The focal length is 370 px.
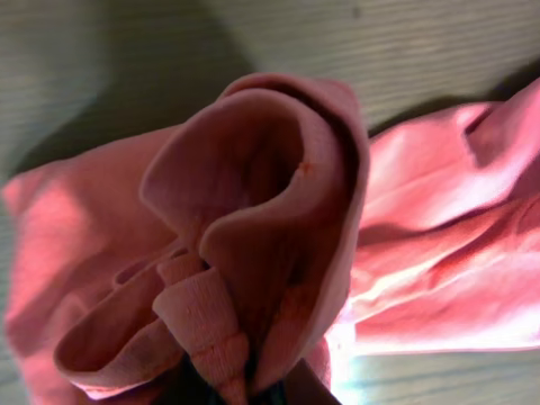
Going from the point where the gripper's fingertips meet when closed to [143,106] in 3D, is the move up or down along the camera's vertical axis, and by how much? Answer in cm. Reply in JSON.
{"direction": "up", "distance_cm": 7.7}

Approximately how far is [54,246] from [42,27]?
92 millimetres

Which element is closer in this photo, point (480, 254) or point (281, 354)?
point (281, 354)

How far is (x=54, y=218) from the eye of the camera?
15.1 cm

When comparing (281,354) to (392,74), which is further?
(392,74)

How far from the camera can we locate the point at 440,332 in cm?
19.0

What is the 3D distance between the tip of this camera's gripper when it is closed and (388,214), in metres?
0.109

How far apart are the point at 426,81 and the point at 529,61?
0.184 feet

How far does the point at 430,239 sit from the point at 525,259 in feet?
0.167

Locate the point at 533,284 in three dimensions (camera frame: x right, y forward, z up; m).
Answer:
(0.132, 0.192, -0.041)

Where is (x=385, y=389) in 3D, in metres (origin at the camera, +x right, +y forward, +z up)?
(0.074, 0.242, -0.122)

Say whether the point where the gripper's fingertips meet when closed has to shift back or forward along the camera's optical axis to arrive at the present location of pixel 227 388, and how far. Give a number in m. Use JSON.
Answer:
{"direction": "back", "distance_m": 0.029}

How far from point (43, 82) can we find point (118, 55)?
0.111 feet

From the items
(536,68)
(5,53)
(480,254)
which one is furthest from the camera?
(536,68)

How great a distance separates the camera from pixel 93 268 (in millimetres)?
156

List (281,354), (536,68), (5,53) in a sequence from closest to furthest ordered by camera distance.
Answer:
(281,354) < (5,53) < (536,68)

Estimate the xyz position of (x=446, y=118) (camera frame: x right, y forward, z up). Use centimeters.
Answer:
(8.3, 17.8, 4.0)

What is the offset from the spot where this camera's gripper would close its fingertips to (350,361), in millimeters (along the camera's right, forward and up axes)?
(57, 134, -64)

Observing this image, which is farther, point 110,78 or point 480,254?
point 480,254

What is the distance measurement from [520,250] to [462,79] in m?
0.086

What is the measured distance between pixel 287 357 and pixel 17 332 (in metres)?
0.155

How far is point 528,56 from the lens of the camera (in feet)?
0.632

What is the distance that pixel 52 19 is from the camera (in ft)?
0.465

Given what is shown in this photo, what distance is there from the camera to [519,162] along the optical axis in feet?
0.573

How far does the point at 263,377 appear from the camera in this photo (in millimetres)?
67

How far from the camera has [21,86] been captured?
0.480 ft

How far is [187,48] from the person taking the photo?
157 millimetres
